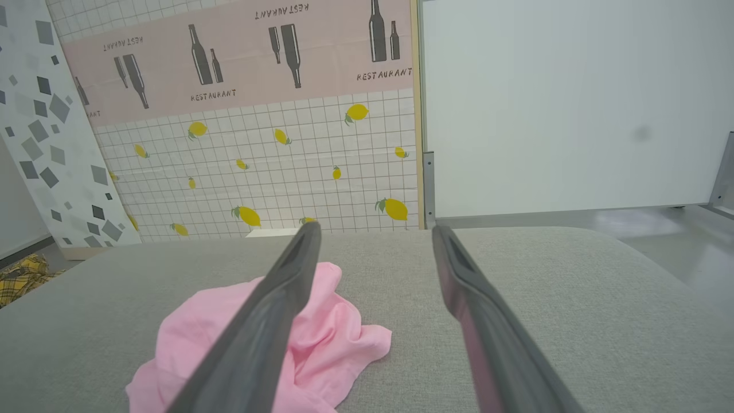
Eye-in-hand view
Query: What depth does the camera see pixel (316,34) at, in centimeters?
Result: 86.0 centimeters
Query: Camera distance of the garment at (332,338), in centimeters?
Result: 27.3 centimeters
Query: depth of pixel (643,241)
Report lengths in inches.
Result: 38.4 inches
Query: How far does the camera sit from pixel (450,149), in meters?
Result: 1.056 meters
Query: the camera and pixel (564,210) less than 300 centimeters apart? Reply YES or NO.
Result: YES
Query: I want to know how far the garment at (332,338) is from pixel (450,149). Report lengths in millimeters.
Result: 917 millimeters
